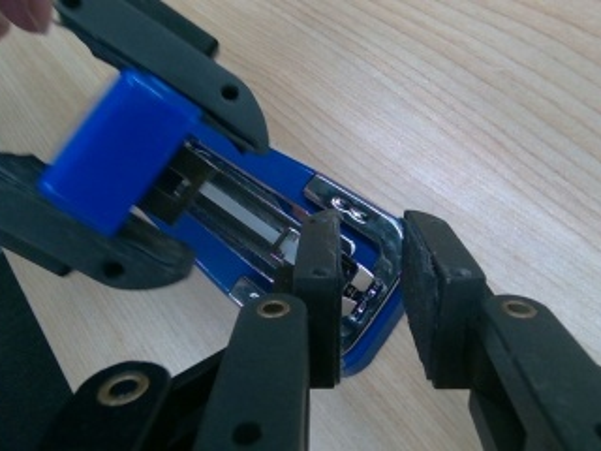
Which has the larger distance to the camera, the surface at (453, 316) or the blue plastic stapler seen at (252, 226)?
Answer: blue plastic stapler seen at (252, 226)
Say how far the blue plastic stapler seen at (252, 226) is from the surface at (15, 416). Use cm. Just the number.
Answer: 20.9
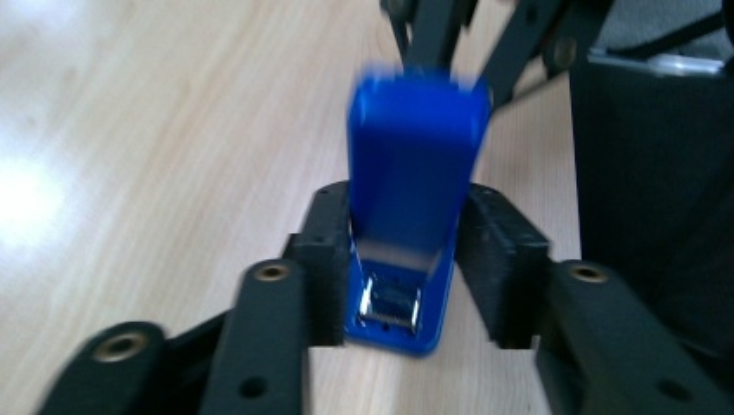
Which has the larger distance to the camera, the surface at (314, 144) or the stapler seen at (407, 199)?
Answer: surface at (314, 144)
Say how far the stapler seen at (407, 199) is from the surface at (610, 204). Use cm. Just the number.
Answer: 26.5
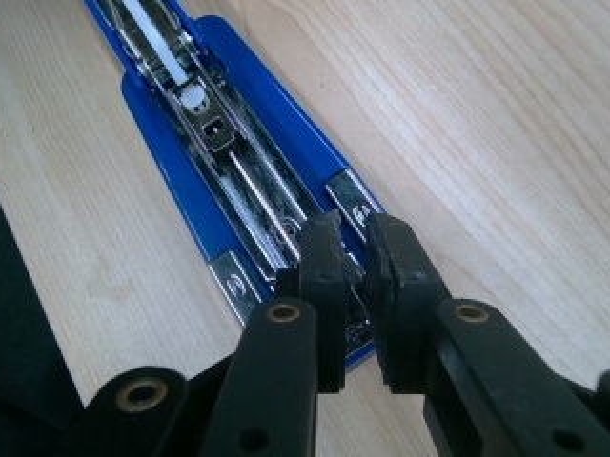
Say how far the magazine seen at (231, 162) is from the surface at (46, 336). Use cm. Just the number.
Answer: 16.8
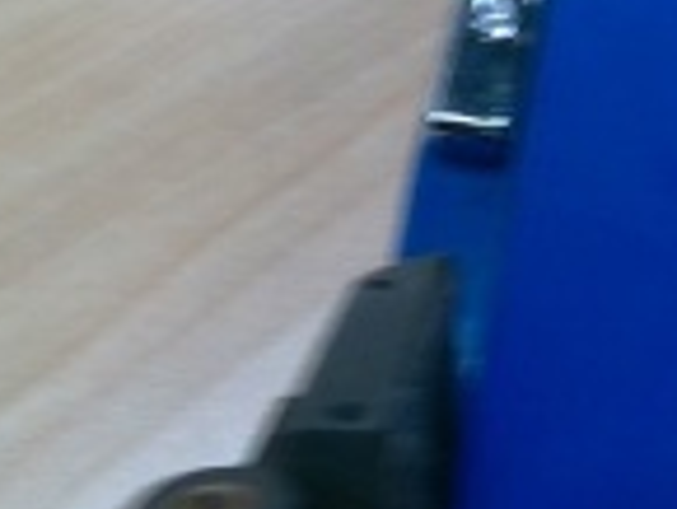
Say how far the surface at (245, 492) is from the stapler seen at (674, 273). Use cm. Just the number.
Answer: 3.7
